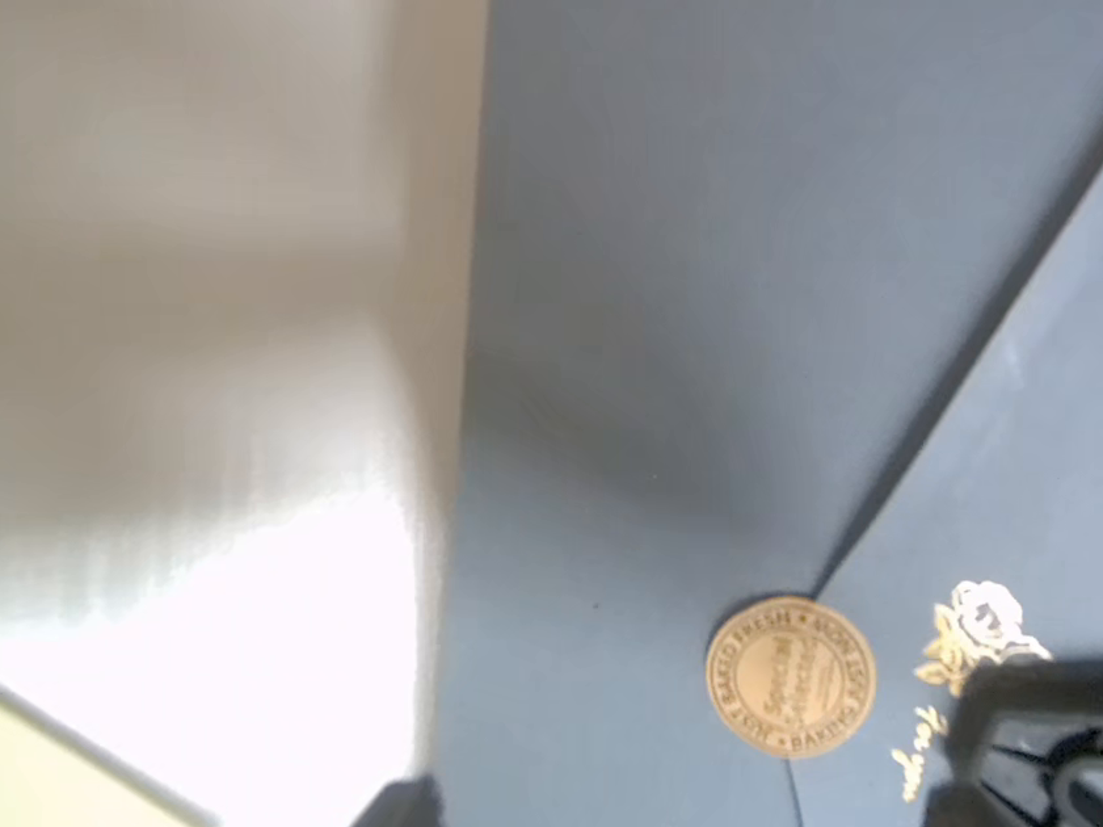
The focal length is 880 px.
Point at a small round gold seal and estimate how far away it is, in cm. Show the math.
Location: (794, 680)
Opposite edges: (734, 733), (848, 619)
Size in pixels = √((848 − 734)² + (733 − 619)²) = 161 px
Physical size ≈ 2.5 cm
Distance from the camera = focal length × physical size ÷ size in pixels = 880 × 2.5 ÷ 161 = 13.7 cm
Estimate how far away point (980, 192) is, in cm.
11.6
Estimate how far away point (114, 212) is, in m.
0.116
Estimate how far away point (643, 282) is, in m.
0.121
